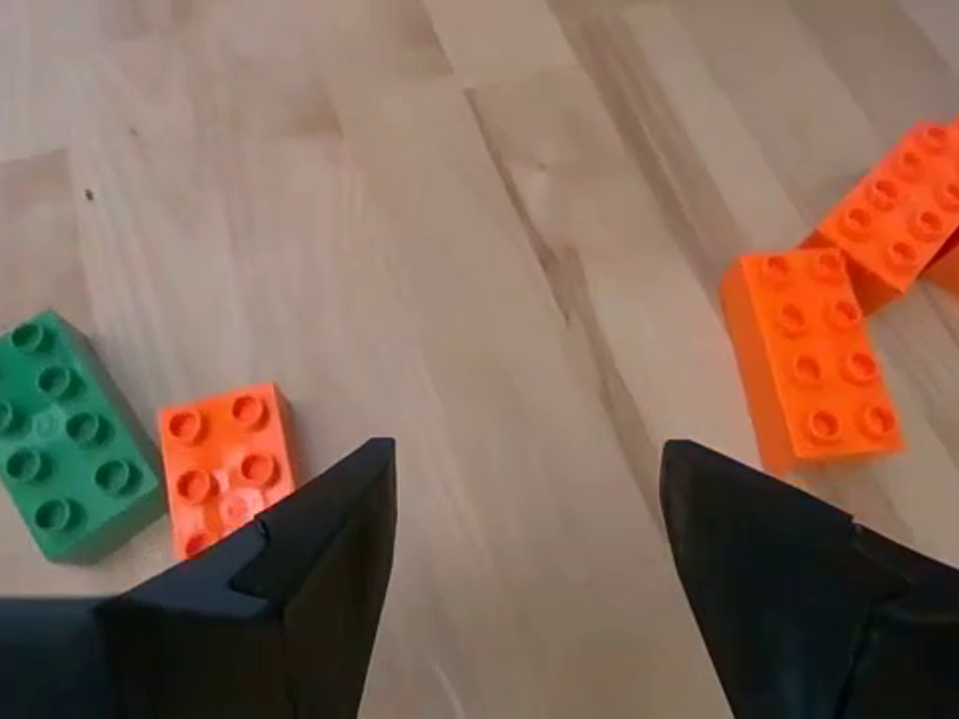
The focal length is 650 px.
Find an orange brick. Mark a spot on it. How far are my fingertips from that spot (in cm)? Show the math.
Where the fingertips would meet: at (530, 479), depth: about 11.0 cm
Orange brick: at (222, 432), depth: about 16.9 cm
Forward = object depth - fingertip depth = 16.9 - 11.0 = 5.9 cm
Right of the fingertips: about -7.5 cm
Down from the fingertips: about -0.2 cm
Total distance = sqrt(forward^2 + right^2 + down^2) = sqrt(5.9^2 + (-7.5)^2 + (-0.2)^2) = 9.5 cm
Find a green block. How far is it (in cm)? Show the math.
Position in the image: (72, 452)
Edge pixels: (4, 336), (122, 542)
Size in pixels = sqrt((122 - 4)^2 + (542 - 336)^2) = 237 px
True size: about 6.4 cm
Distance from the camera = focal length * true size / size in pixels = 650 * 6.4 / 237 = 17.6 cm
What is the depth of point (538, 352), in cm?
20.1
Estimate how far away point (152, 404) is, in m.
0.190
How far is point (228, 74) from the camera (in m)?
0.237
